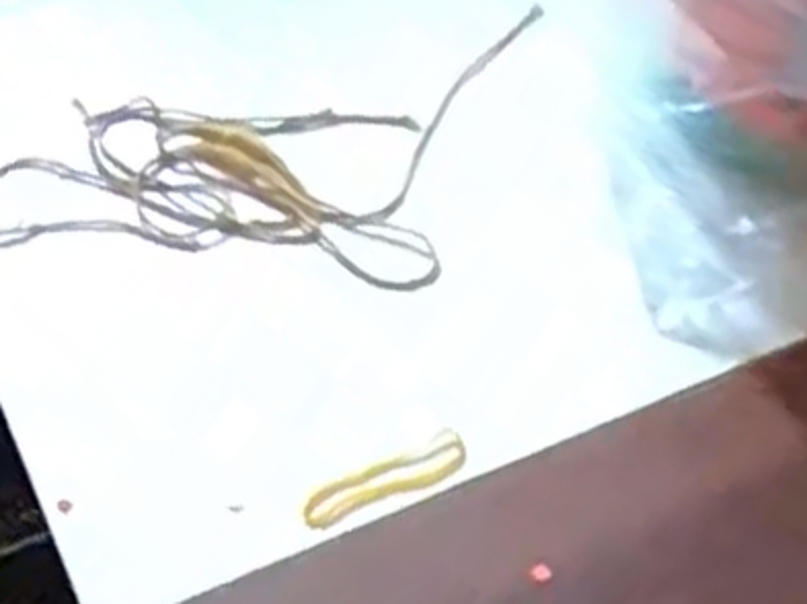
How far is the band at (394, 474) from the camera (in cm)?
40.8
